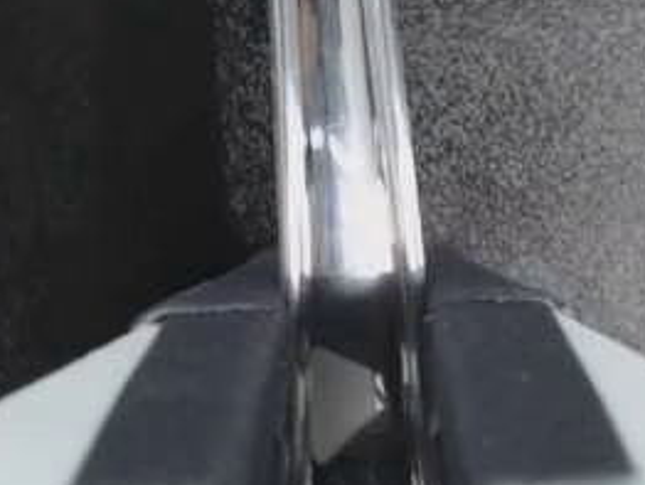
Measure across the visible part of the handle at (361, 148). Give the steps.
Actual span ≈ 1.1 cm
Opposite edges: (277, 151), (412, 147)
Span in pixels = √((412 − 277)² + (151 − 147)²) = 135 px
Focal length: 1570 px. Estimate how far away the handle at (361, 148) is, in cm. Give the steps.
Depth = focal length × actual span ÷ span in pixels = 1570 × 1.1 ÷ 135 = 12.8 cm
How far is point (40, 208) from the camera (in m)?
0.170
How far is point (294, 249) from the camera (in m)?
0.122
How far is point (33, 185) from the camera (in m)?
0.170
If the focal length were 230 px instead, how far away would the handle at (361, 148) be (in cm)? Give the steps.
Depth = focal length × actual span ÷ span in pixels = 230 × 1.1 ÷ 135 = 1.9 cm
